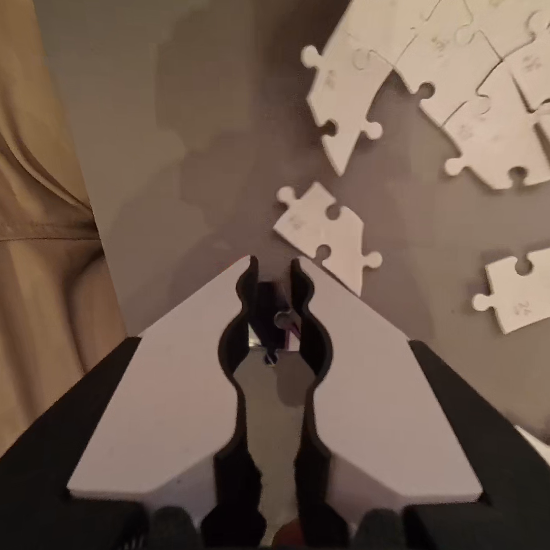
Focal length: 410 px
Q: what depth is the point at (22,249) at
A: 198 mm
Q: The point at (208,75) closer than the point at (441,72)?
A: No
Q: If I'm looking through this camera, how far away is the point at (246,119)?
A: 163 mm
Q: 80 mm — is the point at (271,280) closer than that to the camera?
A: No
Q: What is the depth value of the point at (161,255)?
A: 171 mm
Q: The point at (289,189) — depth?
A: 157 mm
